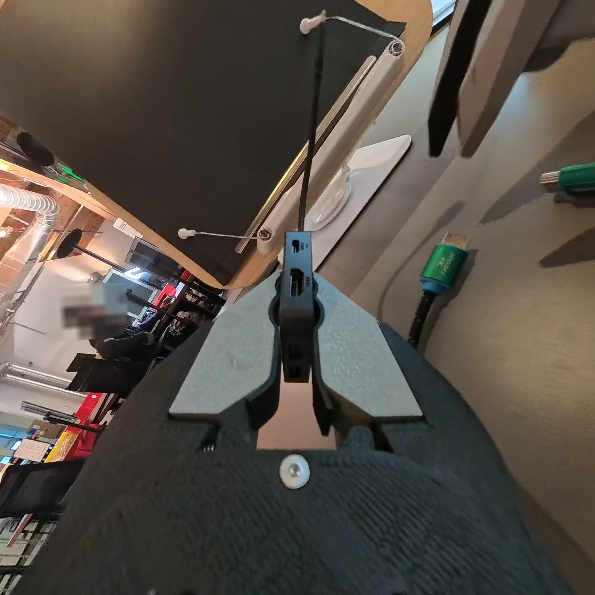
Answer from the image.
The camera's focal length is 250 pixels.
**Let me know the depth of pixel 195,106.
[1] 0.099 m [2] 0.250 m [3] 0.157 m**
[2] 0.250 m

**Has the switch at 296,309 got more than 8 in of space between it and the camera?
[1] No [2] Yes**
[1] No

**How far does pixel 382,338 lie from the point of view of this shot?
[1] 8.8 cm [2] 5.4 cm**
[1] 8.8 cm

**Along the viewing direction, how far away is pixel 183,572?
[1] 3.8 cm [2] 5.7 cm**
[1] 3.8 cm

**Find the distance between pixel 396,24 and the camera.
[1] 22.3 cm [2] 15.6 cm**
[1] 22.3 cm

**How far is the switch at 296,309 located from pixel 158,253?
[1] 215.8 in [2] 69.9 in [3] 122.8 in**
[2] 69.9 in

